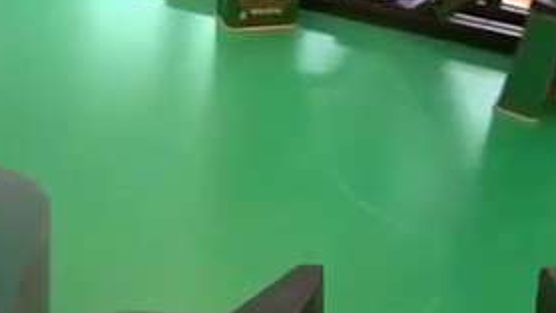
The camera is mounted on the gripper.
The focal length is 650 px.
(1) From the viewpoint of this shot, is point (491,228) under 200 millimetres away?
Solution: No.
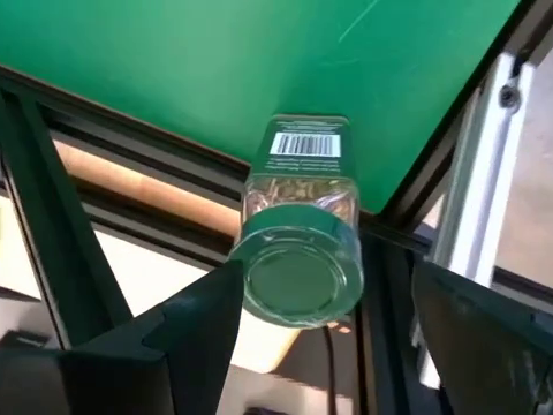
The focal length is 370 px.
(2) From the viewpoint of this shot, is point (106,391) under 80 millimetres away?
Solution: Yes.
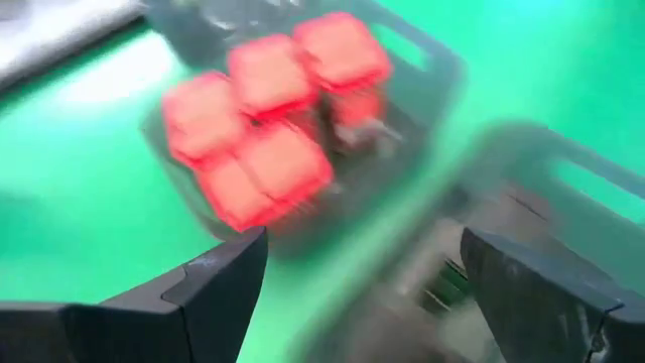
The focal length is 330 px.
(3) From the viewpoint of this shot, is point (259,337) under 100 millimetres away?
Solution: No.
